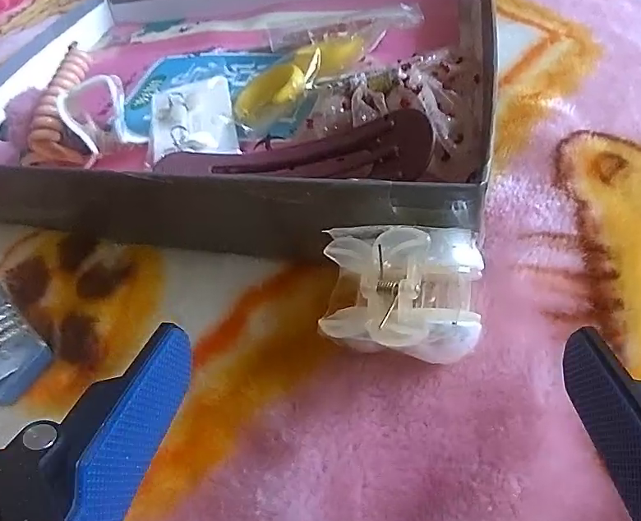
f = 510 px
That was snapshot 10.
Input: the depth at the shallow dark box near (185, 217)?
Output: 174 millimeters.
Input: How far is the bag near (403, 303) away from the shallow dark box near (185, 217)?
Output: 85 millimeters.
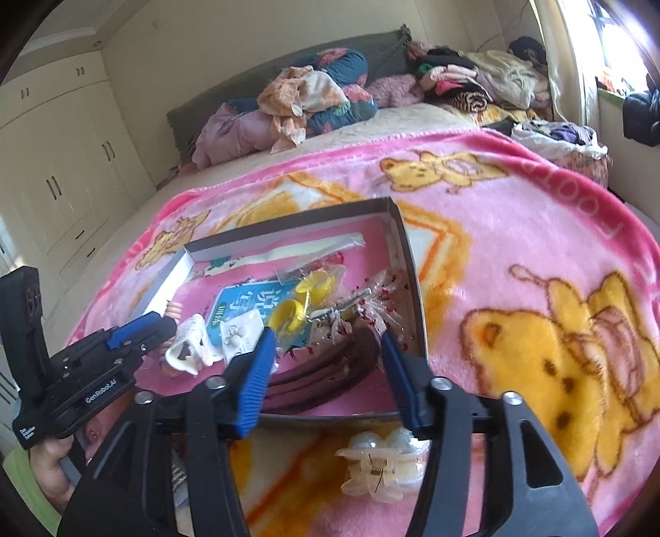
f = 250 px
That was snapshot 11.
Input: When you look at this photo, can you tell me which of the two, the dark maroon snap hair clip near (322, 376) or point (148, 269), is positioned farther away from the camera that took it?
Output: Point (148, 269).
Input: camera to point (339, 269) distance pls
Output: 206 millimeters.
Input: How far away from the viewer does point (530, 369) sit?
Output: 114 millimeters.
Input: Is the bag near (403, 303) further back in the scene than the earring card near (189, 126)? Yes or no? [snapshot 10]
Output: No.
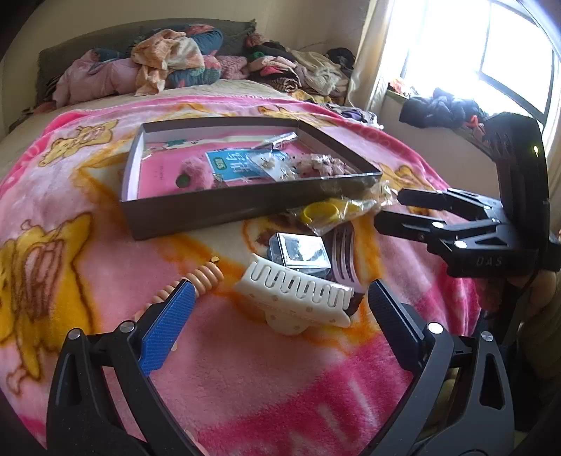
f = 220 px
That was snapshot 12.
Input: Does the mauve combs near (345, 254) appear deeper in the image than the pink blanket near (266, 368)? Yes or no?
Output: Yes.
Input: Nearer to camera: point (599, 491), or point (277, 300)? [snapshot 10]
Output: Point (599, 491).
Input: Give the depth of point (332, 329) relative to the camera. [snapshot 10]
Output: 137 millimeters.
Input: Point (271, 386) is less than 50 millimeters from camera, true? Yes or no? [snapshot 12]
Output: No.
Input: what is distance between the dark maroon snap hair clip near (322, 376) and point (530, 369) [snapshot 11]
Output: 139 millimeters.
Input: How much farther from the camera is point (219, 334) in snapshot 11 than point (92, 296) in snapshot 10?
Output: 40 millimeters.
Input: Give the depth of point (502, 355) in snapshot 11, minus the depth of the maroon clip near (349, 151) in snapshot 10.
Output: -47 millimeters.
